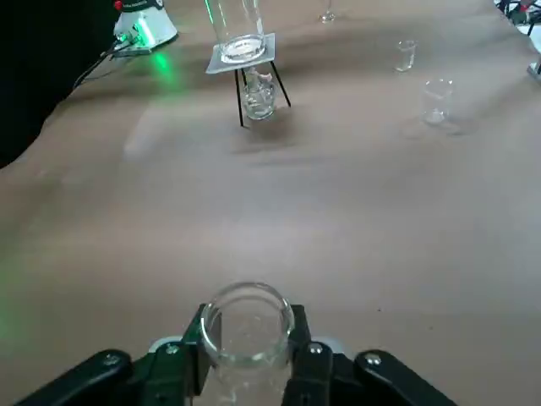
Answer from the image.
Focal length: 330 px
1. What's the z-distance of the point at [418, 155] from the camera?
0.528 metres.
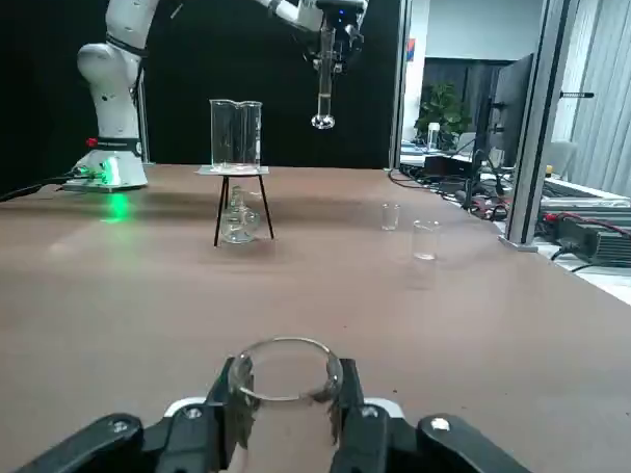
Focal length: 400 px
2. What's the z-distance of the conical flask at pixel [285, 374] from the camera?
0.147 metres.
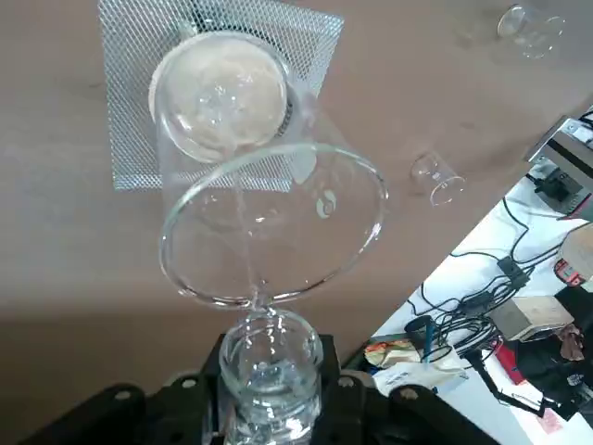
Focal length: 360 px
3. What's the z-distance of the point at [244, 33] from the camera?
0.189 metres.
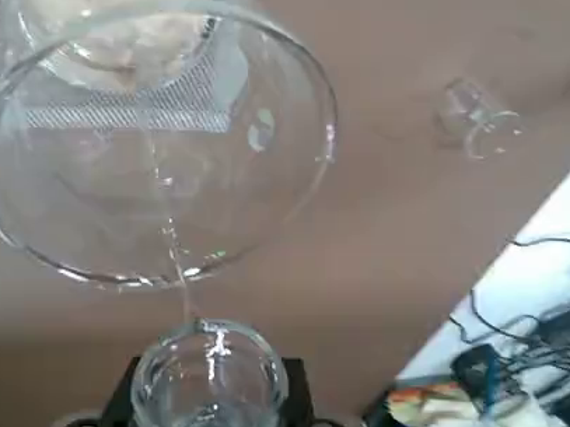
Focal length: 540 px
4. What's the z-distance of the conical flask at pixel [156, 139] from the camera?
0.282 metres.
